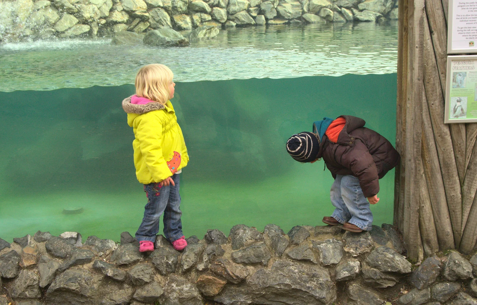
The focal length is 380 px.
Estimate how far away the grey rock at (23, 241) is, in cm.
308.4
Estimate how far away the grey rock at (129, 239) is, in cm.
310.5
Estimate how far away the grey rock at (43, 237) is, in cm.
306.1
